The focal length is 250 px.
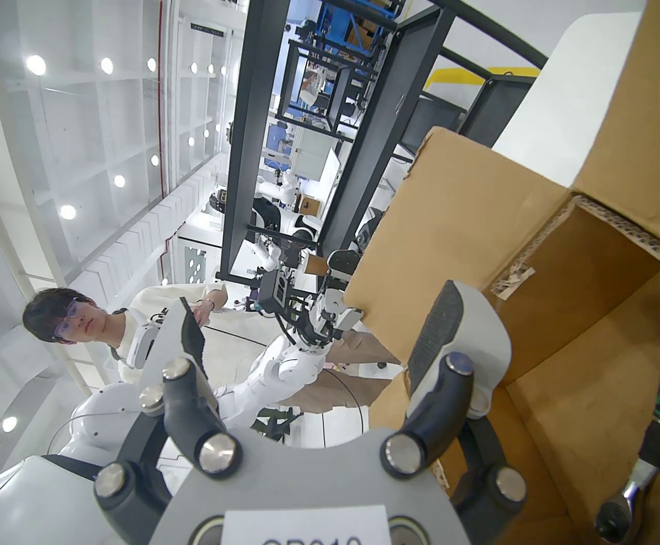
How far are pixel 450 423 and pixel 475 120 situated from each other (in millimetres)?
1023

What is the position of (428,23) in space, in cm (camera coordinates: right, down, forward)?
(21.9, -52.5, 47.8)

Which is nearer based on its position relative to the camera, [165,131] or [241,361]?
[241,361]

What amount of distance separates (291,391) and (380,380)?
675mm

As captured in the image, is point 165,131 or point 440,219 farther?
point 165,131

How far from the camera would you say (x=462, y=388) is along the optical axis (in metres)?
0.07

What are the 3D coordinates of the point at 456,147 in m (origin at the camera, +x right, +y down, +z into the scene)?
(0.107, -0.101, 0.195)

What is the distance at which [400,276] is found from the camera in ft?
0.85

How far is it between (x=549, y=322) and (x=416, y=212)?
16.7 cm

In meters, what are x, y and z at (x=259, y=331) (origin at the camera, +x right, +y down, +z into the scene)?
(-0.234, 0.215, 0.887)

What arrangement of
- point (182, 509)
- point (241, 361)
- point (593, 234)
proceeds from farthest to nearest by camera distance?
point (241, 361)
point (593, 234)
point (182, 509)

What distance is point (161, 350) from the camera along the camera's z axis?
87 mm

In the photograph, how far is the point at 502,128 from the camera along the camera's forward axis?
66.9 centimetres

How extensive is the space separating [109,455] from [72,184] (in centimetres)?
567.0

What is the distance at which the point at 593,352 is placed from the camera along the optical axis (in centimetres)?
23.3

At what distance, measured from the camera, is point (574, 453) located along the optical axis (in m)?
0.23

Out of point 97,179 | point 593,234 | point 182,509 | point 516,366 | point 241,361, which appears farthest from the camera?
point 97,179

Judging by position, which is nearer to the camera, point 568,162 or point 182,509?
point 182,509

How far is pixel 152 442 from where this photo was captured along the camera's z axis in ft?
0.23

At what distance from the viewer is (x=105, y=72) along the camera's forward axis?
3.81m

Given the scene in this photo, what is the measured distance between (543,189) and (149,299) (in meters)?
1.05

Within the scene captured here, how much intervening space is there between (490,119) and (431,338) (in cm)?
93.4

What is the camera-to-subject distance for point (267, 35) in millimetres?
506
